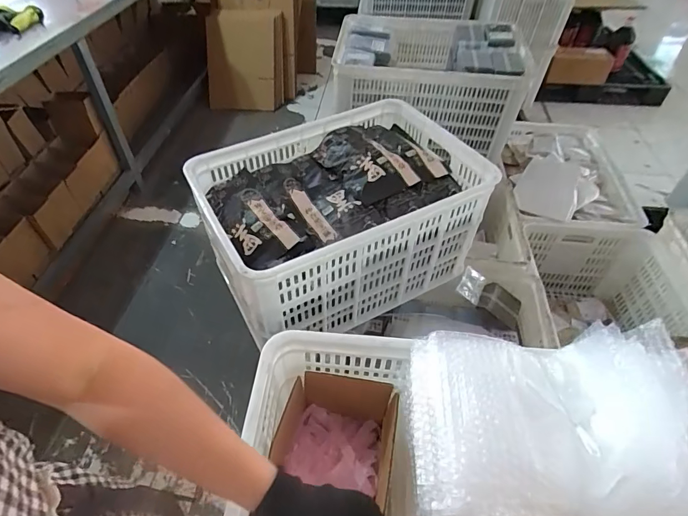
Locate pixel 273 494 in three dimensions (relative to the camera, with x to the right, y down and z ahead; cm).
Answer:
(-6.4, 21.4, 36.0)

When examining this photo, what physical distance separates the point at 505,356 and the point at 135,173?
1.85 m

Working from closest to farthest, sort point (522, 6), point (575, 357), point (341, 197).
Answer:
1. point (575, 357)
2. point (341, 197)
3. point (522, 6)

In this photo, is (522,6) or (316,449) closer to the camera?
(316,449)

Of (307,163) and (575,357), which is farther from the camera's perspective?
(307,163)

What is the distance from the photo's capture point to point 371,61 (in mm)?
1361

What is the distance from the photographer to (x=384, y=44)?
1.48 metres

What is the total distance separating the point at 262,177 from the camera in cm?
97.1

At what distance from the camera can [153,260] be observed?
5.610 ft

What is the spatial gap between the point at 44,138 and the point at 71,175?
228 millimetres

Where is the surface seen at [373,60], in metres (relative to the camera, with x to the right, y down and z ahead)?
(0.096, -0.659, 1.350)

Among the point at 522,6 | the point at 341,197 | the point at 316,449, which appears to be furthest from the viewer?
the point at 522,6

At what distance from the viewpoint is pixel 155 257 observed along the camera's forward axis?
5.638 ft

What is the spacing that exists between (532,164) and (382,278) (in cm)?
97.5

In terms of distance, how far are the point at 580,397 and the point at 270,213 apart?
0.67 meters

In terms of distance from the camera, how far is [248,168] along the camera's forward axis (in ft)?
3.21

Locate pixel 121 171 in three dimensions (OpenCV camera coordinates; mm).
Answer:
(-997, -385, 1746)

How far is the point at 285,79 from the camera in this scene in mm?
2334

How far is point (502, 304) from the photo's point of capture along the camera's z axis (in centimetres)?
117.6

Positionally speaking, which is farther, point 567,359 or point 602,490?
point 567,359

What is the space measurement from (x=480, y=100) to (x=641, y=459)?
113.0 centimetres

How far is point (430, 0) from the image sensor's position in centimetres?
218.5

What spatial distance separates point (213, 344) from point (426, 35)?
139.6 centimetres
